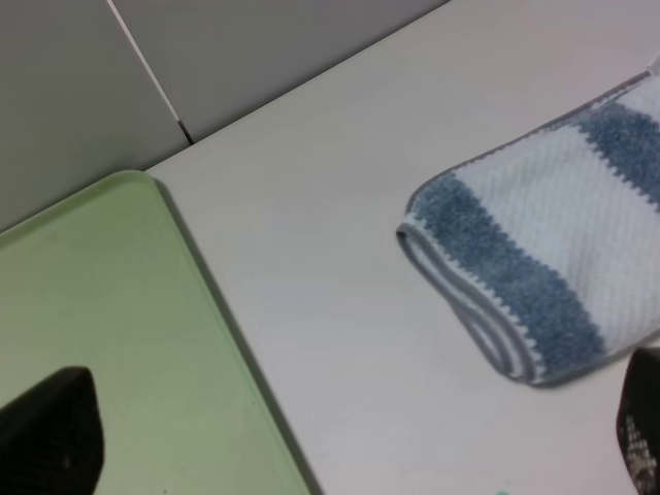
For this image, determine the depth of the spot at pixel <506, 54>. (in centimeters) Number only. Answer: 60.7
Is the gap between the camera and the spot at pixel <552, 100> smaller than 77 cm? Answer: yes
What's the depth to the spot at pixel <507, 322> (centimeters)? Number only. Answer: 40.9
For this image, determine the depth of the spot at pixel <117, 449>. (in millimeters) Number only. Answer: 464
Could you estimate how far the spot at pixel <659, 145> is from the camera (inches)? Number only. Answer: 18.5
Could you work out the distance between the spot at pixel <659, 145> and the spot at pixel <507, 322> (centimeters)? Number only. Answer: 18.8
